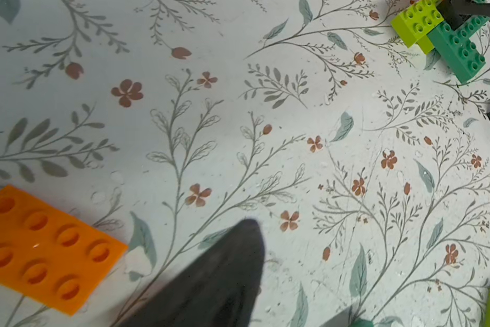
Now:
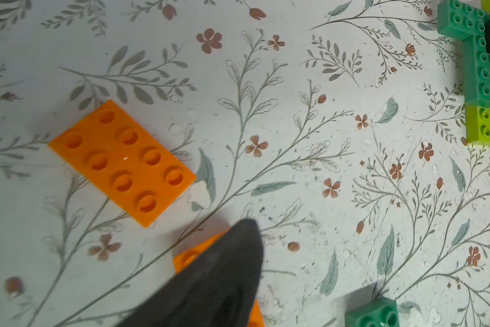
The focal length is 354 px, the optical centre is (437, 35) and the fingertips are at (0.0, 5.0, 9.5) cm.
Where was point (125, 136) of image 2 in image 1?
[32, 221]
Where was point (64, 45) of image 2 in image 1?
out of view
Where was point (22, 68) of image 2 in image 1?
out of view
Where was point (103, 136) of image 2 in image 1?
[3, 227]
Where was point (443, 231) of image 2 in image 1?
[417, 236]
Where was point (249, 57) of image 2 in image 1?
[177, 101]
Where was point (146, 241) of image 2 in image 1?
out of view
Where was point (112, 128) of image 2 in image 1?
[13, 216]
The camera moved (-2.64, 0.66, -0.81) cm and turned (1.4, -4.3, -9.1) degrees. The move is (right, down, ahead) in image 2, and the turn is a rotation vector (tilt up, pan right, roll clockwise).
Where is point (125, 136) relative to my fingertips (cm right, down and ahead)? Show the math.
Match in image 1: (32, 221)
Lens distortion: small
With the camera's turn undone = (32, 221) rotated by (-1.4, 4.3, 9.1) degrees = (62, 157)
Disparity in x = 62 - 125 = -63 px
Pixels from centre = 62 - 437 = -375 px
Depth = (focal length × move right - pixels from centre × move ahead) / disparity = (354 × (-2.64) - (-375) × (-0.81)) / (-63) = (-934.56 - 303.75) / (-63) = -1238.31 / (-63) = 19.7 cm
Right of the camera ≈ -17.3 cm
Down from the camera ≈ 5.3 cm
Offset = (right, down, depth) - fingertips = (-17.3, 5.3, 19.7) - (0.0, 5.0, 9.5) = (-17.3, 0.3, 10.2) cm
Between the fingers? no
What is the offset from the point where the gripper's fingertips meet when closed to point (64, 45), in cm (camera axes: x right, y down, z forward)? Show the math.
Match in image 1: out of view, so can't triangulate
Depth ≈ 21.5 cm
Right of the camera = (x - centre x) × depth / focal length = (64 - 437) × 21.5 / 354 = -22.7 cm
Down from the camera = (y - centre y) × depth / focal length = (45 - 35) × 21.5 / 354 = 0.6 cm
Offset = (right, down, depth) - fingertips = (-22.7, 0.6, 21.5) - (0.0, 5.0, 9.5) = (-22.7, -4.4, 12.0) cm
Between the fingers? no
